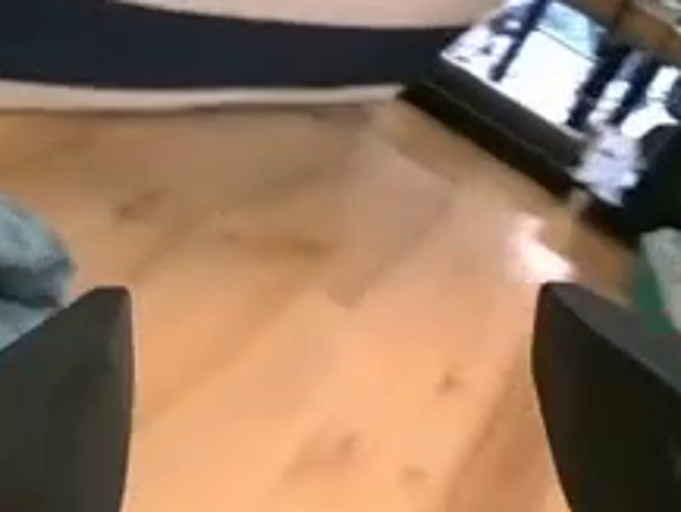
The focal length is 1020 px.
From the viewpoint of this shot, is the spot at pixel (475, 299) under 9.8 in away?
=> Nope
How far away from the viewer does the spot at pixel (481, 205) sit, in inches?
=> 26.0 in
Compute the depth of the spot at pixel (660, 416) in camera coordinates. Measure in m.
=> 0.084 m
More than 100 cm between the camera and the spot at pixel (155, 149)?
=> Nope
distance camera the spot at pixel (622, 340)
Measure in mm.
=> 92 mm
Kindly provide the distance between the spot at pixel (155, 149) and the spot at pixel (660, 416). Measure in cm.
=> 44.0 cm
